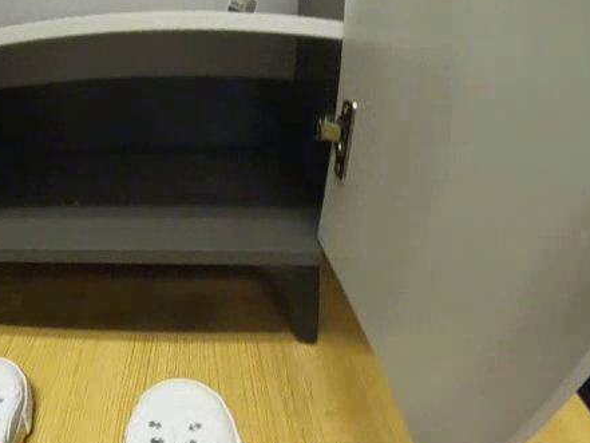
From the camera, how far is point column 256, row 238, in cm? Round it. 36 centimetres.
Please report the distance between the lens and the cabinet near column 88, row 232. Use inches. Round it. 13 inches.
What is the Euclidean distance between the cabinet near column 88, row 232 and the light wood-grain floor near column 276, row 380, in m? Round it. 0.23 metres.
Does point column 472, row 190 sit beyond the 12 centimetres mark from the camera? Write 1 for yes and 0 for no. 1
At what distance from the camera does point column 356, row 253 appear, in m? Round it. 0.29 metres.
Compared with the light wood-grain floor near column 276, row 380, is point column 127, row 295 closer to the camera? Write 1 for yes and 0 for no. 0
